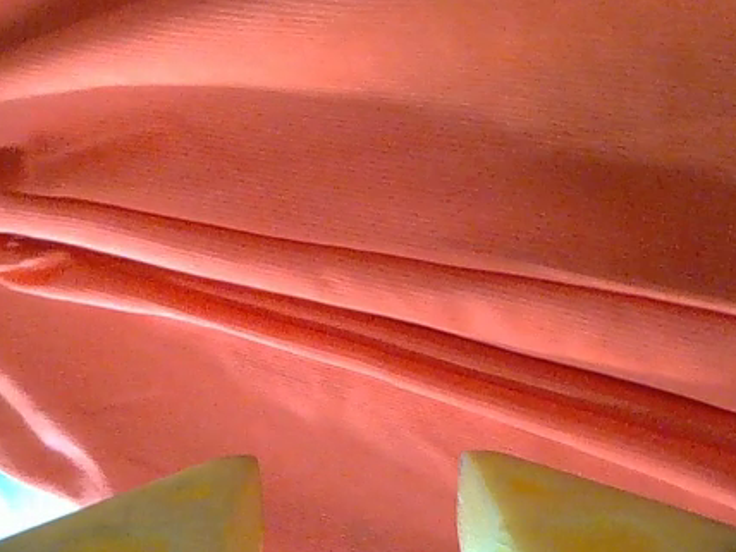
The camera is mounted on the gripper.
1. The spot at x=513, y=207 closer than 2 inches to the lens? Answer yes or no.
No.
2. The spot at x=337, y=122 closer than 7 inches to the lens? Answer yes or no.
Yes.
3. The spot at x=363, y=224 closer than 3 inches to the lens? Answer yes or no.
No.
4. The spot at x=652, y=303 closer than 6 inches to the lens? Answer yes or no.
Yes.
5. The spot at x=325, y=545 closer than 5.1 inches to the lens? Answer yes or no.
No.
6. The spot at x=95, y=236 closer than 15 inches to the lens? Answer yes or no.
Yes.
